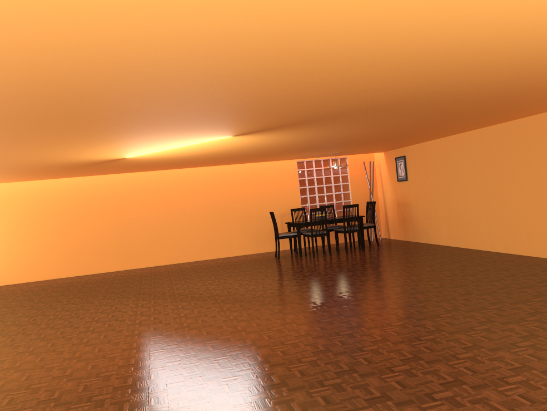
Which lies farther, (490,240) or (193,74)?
(490,240)

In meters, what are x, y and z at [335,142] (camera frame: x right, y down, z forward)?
(0.85, -0.86, 6.76)

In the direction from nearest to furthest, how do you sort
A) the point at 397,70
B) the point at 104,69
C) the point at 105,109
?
1. the point at 104,69
2. the point at 397,70
3. the point at 105,109

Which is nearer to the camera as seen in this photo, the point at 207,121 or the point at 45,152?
the point at 207,121

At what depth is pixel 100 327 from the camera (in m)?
4.59

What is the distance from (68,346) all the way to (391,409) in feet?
9.25

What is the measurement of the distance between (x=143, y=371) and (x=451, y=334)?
2072 mm

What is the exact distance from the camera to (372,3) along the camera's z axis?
1790mm

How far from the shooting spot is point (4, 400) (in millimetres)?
2956

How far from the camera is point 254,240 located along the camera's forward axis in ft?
31.2

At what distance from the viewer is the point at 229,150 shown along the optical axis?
6.41 metres

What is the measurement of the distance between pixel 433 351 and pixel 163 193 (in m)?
6.87

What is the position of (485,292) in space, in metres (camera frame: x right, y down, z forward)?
(1.92, 0.79, 4.47)

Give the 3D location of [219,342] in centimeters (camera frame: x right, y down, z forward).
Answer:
(-41, 103, 373)

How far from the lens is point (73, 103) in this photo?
291 centimetres

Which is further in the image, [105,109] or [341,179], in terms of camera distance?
[341,179]

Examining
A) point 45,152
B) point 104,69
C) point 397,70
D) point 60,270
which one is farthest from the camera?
point 60,270

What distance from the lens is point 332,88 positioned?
322cm

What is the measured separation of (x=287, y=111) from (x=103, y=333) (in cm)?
251

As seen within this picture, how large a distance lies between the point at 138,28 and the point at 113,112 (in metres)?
1.57

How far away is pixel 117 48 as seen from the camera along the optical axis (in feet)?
6.59

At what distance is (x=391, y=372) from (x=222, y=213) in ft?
22.4

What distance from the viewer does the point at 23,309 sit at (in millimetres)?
5965
